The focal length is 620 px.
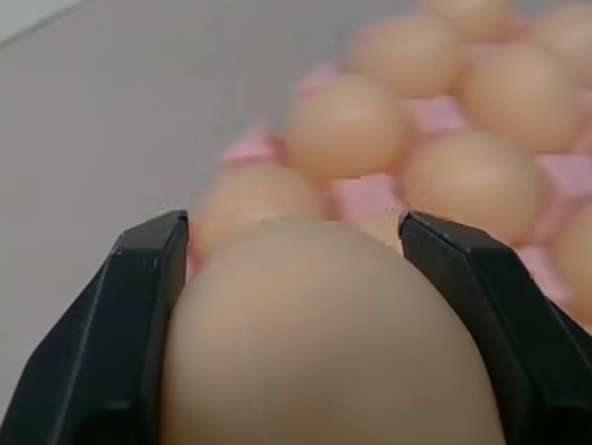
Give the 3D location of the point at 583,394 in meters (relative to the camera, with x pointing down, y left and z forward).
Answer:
(0.017, -0.029, 0.065)

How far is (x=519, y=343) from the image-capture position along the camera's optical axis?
0.070 meters

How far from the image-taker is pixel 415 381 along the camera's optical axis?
0.226 feet

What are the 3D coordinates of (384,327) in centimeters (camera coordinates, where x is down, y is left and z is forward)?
(1.2, -1.0, 7.2)

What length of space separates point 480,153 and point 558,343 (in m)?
0.111

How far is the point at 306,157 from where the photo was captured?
0.180 meters

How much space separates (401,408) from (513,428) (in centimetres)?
1.2

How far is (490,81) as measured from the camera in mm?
201

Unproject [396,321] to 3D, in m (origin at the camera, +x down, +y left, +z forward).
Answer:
(0.011, -0.011, 0.073)

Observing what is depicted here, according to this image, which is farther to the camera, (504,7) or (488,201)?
(504,7)

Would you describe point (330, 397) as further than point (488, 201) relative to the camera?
No

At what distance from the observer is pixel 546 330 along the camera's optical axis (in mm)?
71

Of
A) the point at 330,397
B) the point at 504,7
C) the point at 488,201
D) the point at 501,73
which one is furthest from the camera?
the point at 504,7

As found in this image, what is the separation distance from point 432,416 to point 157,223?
0.049 m

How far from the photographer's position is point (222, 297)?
0.075 m

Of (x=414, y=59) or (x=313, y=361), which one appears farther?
(x=414, y=59)

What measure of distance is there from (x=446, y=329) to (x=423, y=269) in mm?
17

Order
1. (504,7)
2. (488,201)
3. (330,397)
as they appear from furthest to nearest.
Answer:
(504,7), (488,201), (330,397)

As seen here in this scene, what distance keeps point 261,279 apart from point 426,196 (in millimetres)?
102

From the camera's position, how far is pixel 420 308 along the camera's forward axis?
75 mm

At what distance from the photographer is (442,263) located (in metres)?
0.086

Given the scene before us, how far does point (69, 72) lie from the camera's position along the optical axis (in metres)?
0.246

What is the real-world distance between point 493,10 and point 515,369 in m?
0.206
